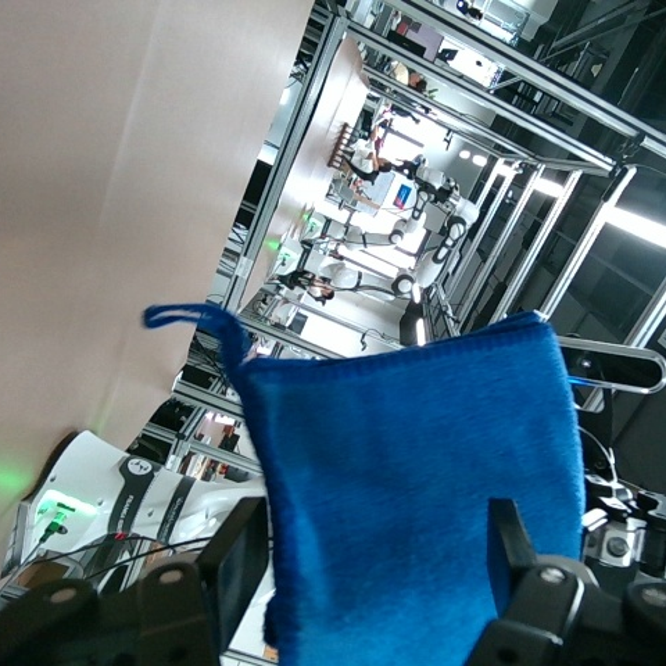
[request] how much the gripper must go left-right, up-down and front-back for touching the cloth located at <421, 473>?
[reply] Looks like 1.3 centimetres right, 2.1 centimetres up and 0.3 centimetres forward.
